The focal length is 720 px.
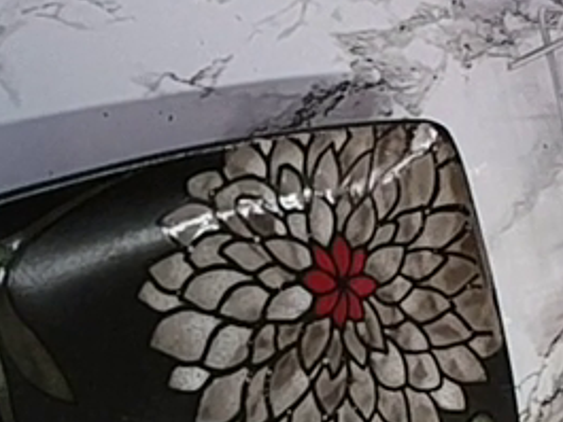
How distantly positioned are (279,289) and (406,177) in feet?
0.211

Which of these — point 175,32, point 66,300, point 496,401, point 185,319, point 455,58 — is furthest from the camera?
point 455,58

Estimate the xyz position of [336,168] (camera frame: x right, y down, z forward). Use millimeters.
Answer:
(18, -14, 238)

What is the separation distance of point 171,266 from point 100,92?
2.35 inches

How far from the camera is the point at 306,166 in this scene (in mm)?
231

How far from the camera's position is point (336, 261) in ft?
0.790

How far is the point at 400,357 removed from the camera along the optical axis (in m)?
0.249

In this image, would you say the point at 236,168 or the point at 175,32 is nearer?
the point at 236,168

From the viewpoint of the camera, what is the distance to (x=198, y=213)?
0.212 meters

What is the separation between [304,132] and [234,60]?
0.139ft

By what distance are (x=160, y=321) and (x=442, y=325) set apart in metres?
0.109

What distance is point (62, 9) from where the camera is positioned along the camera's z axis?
21.6 cm

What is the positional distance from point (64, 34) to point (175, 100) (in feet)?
0.137

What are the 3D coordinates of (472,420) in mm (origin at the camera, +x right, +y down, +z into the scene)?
(74, 76, 257)

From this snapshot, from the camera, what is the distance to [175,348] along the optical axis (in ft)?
0.672

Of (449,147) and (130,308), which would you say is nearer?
(130,308)

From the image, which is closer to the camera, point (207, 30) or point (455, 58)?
point (207, 30)

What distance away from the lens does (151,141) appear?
0.736 ft

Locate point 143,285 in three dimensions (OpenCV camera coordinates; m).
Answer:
(-0.039, 0.021, 0.202)

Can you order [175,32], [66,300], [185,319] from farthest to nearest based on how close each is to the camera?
[175,32] → [185,319] → [66,300]

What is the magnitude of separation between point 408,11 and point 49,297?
198 mm

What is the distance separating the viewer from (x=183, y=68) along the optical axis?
0.235 m

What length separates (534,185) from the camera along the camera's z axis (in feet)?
1.070
